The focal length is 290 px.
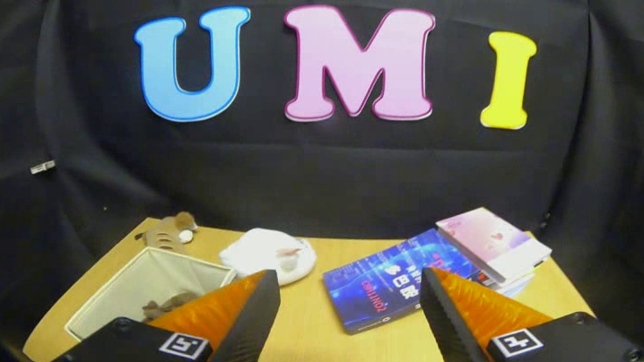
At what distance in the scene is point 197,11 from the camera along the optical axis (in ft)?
1.91

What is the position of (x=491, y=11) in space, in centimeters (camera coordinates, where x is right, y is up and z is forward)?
(44.1, 51.4, 55.7)

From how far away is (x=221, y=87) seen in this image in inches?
26.24

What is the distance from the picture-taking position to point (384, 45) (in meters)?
0.61

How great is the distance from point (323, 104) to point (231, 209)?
1.400 ft

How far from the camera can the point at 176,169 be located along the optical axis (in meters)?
0.78

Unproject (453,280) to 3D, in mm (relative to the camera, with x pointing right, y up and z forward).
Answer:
(64, -59, 129)

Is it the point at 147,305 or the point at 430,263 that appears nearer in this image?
the point at 147,305

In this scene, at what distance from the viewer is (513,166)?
75.4 cm

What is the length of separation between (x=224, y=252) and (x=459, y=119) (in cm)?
66.6

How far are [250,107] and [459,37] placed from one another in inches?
22.32

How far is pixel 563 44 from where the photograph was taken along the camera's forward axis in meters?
0.58

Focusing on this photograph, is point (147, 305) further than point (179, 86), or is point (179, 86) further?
point (179, 86)

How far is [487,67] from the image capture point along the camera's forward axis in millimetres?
628

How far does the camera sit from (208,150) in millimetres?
744

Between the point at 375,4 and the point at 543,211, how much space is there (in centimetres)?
96.7

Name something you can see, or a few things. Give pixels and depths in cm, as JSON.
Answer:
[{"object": "storage box", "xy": [146, 284], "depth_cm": 42.2}, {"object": "small toy", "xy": [167, 228], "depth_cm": 69.7}, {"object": "shoe", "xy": [271, 253], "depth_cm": 53.4}]

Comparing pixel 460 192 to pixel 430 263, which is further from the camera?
pixel 460 192
